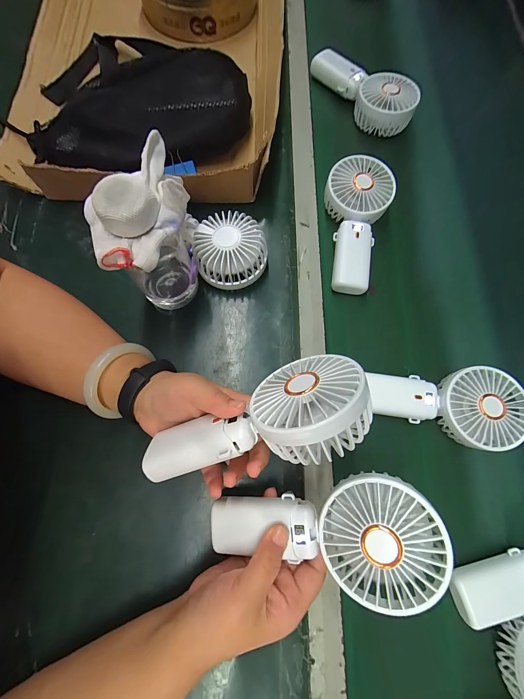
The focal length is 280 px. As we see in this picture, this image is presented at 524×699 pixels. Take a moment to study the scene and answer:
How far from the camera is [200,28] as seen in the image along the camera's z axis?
1.378ft

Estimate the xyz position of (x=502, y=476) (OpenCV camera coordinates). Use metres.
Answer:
(0.277, 0.146, 0.323)

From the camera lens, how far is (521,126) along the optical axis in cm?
47.4

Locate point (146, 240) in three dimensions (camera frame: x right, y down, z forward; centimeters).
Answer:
(-9.1, -8.6, 22.2)

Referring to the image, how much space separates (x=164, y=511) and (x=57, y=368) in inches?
6.85

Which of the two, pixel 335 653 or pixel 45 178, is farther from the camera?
pixel 45 178

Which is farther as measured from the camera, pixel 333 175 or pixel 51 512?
pixel 333 175

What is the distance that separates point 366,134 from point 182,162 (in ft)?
0.991

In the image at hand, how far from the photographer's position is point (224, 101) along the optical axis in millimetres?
354

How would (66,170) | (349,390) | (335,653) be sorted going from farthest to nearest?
(66,170) → (335,653) → (349,390)

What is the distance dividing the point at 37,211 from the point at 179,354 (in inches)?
10.52

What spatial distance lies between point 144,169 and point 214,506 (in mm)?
296

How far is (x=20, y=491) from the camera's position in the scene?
277 mm

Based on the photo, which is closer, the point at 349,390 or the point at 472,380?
the point at 349,390

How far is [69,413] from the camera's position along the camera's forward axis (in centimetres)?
29.2

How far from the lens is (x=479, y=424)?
0.294m

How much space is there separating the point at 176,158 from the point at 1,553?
0.464 m

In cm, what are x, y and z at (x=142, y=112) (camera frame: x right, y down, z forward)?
(-14.3, -28.5, 33.7)

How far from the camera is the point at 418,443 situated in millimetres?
329

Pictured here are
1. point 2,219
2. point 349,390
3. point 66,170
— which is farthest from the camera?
point 2,219

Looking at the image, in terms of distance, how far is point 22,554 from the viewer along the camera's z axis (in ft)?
0.861

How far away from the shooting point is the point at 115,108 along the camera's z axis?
13.01 inches

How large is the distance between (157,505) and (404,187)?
1.957 feet
